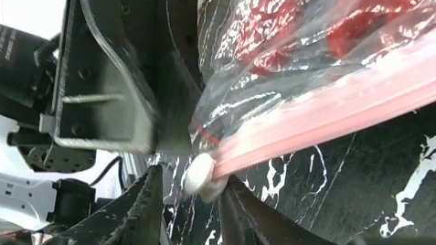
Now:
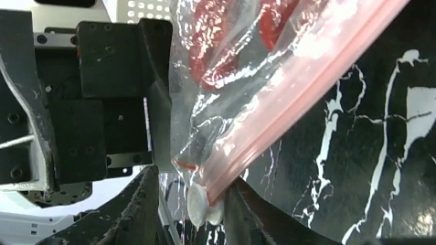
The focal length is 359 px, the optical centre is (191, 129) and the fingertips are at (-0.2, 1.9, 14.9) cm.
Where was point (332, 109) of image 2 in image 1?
[434, 146]
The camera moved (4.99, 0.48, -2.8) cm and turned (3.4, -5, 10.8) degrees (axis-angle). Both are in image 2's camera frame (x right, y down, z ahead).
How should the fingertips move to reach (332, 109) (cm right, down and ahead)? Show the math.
In image 1: (434, 146)
Lens distortion: small
With the camera's turn undone = (434, 146) rotated by (-3.4, 5, -10.8) degrees = (484, 117)
Shift in x = 484 - 332 = 152 px
Pixels from centre = 484 - 191 = 293 px
Depth = (focal length · move right - pixels from centre · move ahead) / shift = (359 · 4.99 - 293 · (-2.8)) / 152 = (1791.41 - (-820.4)) / 152 = 2611.81 / 152 = 17.2 cm
Right of the camera = (x - centre x) · depth / focal length = (332 - 191) · 17.2 / 359 = 6.8 cm
Down from the camera = (y - centre y) · depth / focal length = (109 - 129) · 17.2 / 359 = -1.0 cm
From the fingertips = (right, down, depth) - fingertips = (6.8, -1.0, 17.2) - (-0.2, 1.9, 14.9) = (7.0, -2.9, 2.3) cm
If I closed now, would that point be between the fingertips? no
